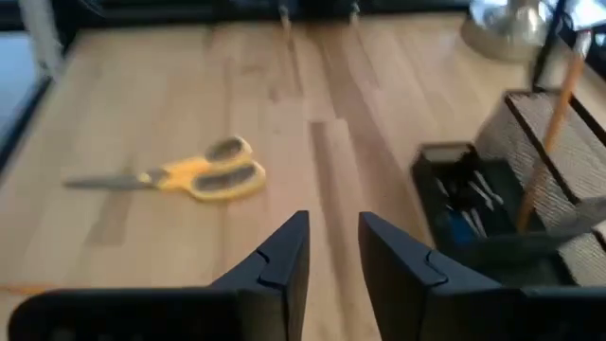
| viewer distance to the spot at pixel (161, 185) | 30 cm. |
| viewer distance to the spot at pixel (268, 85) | 39 cm. |
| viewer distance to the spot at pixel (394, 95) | 39 cm. |
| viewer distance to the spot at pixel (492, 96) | 39 cm. |
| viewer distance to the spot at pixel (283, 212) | 29 cm. |
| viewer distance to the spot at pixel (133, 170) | 31 cm. |
